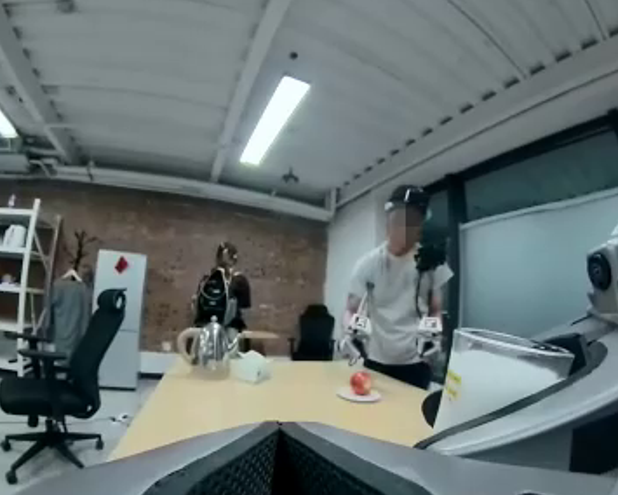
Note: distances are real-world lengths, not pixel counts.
Euclidean point (225, 175)–point (101, 199): 1.7 meters.
point (140, 288) distance to camera: 2.4 meters.
d(point (403, 335), point (140, 288)): 2.5 meters.
point (342, 370) z-depth: 1.2 meters.
deeper of point (143, 335) and point (403, 335): Point (143, 335).
distance from camera to point (37, 241): 2.0 meters.
point (225, 175) or point (101, 199) nearer camera: Point (101, 199).
